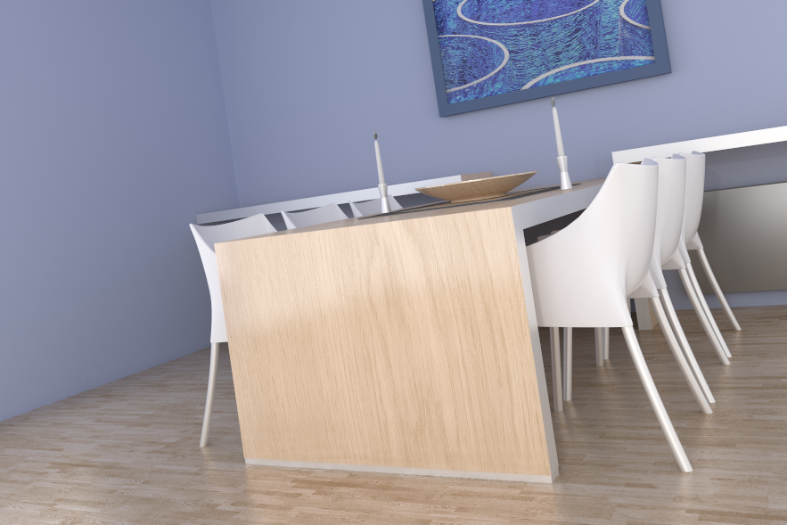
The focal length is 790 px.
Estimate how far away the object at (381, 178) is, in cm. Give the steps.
Edges: (376, 133), (386, 213)
Actual size ≈ 33.9 cm
Apparent size = √((386 − 376)² + (213 − 133)²) = 81 px
Depth = focal length × actual size ÷ apparent size = 790 × 33.9 ÷ 81 = 330.6 cm
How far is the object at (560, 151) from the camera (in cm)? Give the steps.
Edges: (554, 98), (564, 190)
Actual size ≈ 34.5 cm
Apparent size = √((564 − 554)² + (190 − 98)²) = 93 px
Depth = focal length × actual size ÷ apparent size = 790 × 34.5 ÷ 93 = 293.1 cm
